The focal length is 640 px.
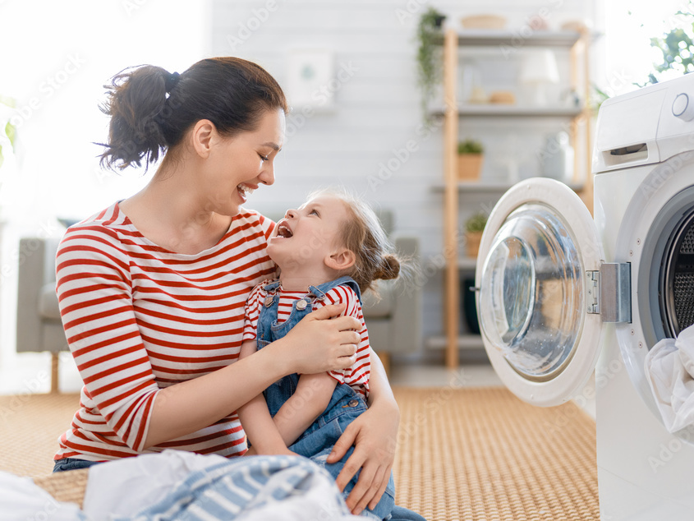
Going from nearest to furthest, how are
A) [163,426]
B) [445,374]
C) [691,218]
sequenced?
1. [163,426]
2. [691,218]
3. [445,374]

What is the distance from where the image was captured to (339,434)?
0.99 meters

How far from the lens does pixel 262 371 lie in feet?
3.05

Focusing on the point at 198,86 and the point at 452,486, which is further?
the point at 452,486

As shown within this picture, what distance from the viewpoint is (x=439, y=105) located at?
3540mm

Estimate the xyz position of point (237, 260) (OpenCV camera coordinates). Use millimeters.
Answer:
(-193, -1, 1130)

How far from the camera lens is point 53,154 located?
149 inches

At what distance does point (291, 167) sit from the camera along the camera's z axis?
12.5 feet

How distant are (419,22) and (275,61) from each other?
0.87m

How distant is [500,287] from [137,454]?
0.85 meters

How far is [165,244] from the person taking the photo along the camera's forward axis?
3.47 feet

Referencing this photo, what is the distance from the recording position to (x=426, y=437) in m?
2.21

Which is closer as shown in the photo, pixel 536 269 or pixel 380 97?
pixel 536 269

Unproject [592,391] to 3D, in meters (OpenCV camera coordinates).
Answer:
(1.17, 0.63, 3.03)

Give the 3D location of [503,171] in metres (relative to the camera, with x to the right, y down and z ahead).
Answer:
(0.93, -0.53, 3.77)

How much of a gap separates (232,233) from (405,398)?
183cm

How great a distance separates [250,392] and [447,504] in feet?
2.80

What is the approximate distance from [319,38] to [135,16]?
1.11m

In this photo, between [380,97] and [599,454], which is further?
[380,97]

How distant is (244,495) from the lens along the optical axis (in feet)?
2.37

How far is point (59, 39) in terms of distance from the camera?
3.78 metres

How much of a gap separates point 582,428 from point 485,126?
2.05 m

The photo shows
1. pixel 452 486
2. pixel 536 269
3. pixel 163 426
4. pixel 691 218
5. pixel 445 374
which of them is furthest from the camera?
pixel 445 374
